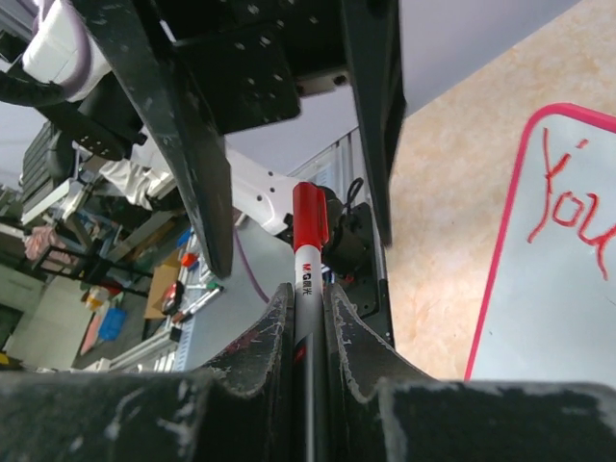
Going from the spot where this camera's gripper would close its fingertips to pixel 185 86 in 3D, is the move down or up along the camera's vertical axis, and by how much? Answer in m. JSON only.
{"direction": "up", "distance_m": 0.078}

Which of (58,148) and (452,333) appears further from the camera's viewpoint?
(58,148)

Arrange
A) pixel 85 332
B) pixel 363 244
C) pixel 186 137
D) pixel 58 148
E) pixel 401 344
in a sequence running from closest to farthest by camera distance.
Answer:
1. pixel 186 137
2. pixel 401 344
3. pixel 363 244
4. pixel 58 148
5. pixel 85 332

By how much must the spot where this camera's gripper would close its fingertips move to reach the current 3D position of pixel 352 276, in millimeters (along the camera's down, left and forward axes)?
(45, -63, 452)

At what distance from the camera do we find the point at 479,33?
654 millimetres

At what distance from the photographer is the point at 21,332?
4576 mm

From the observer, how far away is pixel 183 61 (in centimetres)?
16.8

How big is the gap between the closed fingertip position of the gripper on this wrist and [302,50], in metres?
0.10

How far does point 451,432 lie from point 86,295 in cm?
463.9

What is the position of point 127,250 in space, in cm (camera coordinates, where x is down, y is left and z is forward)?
(17.0, 153.8, 361.4)

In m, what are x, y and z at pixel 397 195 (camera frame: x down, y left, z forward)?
(-0.054, -0.137, 0.635)

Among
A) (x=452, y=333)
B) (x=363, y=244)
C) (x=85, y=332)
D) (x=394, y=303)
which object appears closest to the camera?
(x=452, y=333)

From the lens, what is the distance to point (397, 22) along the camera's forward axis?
0.15 metres

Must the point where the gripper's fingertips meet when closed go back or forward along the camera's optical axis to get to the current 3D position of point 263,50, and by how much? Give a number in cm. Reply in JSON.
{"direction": "forward", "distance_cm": 2.1}

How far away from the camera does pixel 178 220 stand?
3437 mm

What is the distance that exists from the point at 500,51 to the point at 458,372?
0.53 meters

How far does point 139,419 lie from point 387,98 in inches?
5.21

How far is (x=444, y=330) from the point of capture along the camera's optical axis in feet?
1.52

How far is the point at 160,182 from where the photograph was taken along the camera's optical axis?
4.815 feet

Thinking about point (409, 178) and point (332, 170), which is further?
point (332, 170)

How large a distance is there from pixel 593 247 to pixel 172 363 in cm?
82.0

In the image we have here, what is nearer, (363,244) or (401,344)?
(401,344)

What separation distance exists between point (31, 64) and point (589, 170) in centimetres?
43.7

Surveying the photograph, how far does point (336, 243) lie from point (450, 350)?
0.21 m

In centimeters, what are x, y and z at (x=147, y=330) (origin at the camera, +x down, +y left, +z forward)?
(68.5, 109.7, 289.4)

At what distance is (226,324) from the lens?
2.590ft

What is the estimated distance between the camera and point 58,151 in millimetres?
704
